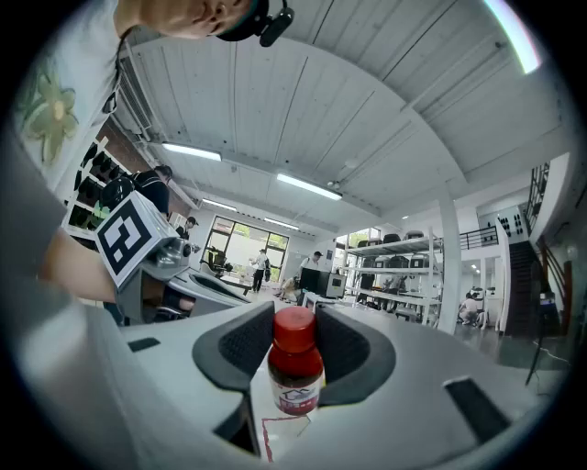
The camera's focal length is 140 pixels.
Query: Which is the far one, the spot at (235, 218) or the spot at (416, 209)?
(A) the spot at (235, 218)
(B) the spot at (416, 209)
Result: A
Query: Which is the far one, the spot at (304, 220) or the spot at (288, 113)?
(A) the spot at (288, 113)
(B) the spot at (304, 220)
Result: B
Query: Which is the far one, the spot at (325, 236) or the spot at (316, 227)?
(A) the spot at (316, 227)
(B) the spot at (325, 236)
Result: B
Query: How far into the scene is the spot at (275, 276), counting from the camera?
(A) 5.8 meters
(B) 12.1 meters
Result: A
Query: Please compute the straight-line distance between the spot at (316, 227) and the spot at (275, 276).
(A) 1.0 meters
(B) 1.7 meters
(C) 2.8 meters
Result: C
Query: how far between the spot at (416, 209) and the spot at (235, 218)
(A) 2.5 meters
(B) 3.9 meters
(C) 6.1 meters
Result: C
